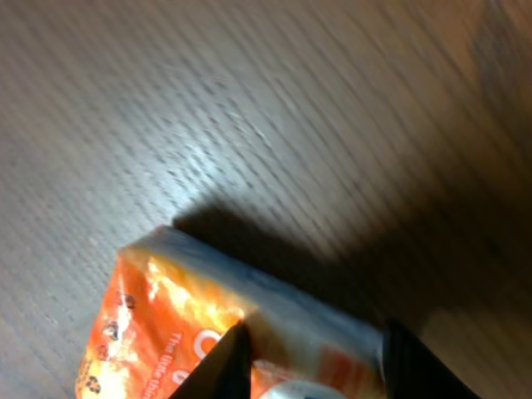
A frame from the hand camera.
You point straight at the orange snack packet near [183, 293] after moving 3.1 cm left and 1.2 cm up.
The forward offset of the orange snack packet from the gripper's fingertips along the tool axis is 0.8 cm.
